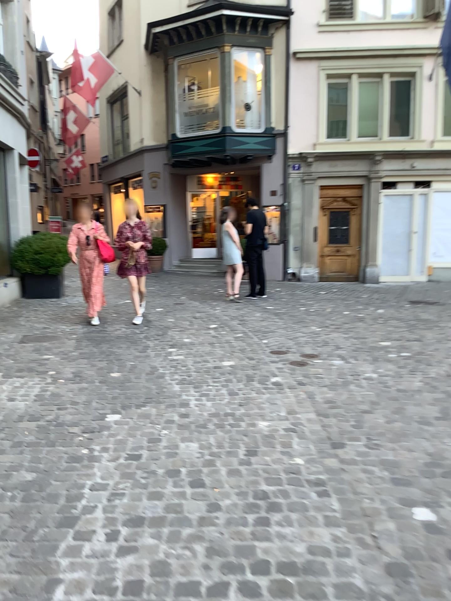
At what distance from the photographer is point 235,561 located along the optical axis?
6.44 feet

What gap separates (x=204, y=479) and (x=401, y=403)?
177 cm

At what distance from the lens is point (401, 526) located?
2.18 m

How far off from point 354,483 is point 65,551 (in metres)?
1.41

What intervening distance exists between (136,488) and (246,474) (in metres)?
0.58

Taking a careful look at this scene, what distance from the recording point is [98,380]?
420cm

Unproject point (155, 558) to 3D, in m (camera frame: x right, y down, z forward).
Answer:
(-0.28, 1.05, 1.97)

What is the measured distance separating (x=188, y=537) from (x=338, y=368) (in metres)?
2.79

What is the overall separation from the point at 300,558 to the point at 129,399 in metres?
2.07

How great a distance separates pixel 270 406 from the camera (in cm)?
366

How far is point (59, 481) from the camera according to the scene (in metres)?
2.54

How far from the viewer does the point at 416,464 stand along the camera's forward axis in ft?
8.95

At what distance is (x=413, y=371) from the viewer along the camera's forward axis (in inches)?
176

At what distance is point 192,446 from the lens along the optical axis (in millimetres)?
2977

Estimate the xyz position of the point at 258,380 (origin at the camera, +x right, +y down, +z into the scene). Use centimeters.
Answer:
(29, 74, 427)

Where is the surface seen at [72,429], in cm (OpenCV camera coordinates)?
(-97, 87, 318)

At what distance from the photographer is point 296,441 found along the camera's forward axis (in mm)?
3055
